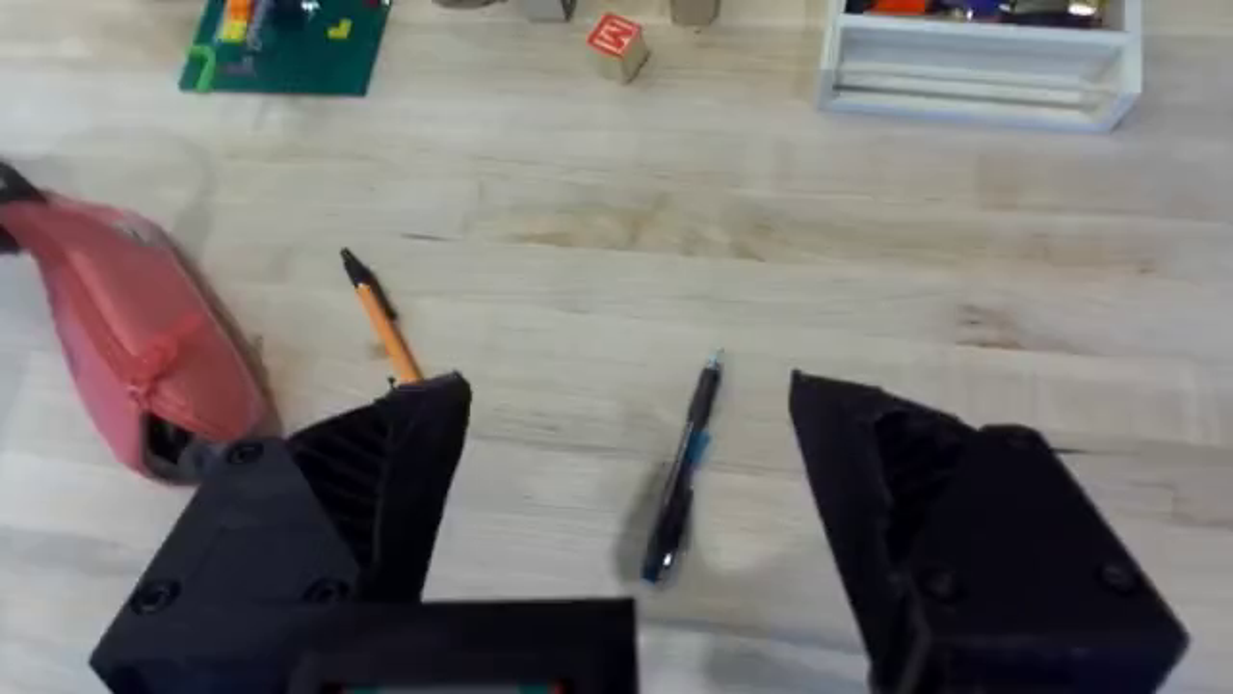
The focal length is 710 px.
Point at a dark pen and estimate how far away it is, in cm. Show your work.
Location: (665, 546)
Opposite edges: (654, 583), (722, 354)
Apparent span = √((722 − 654)² + (583 − 354)²) = 239 px
True span ≈ 14.0 cm
Depth = focal length × true span ÷ apparent span = 710 × 14.0 ÷ 239 = 41.6 cm
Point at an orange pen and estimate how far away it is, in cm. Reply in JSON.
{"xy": [378, 309], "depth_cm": 46.8}
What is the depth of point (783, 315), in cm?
43.8
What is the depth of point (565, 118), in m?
0.504
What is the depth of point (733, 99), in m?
0.490
